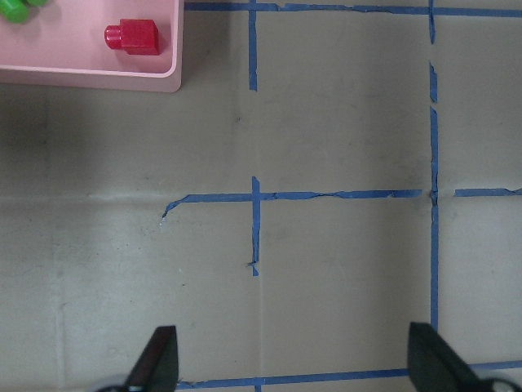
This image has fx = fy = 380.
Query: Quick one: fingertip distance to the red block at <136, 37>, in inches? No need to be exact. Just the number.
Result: 16
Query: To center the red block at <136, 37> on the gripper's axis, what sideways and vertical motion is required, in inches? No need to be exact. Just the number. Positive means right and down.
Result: -6, -8
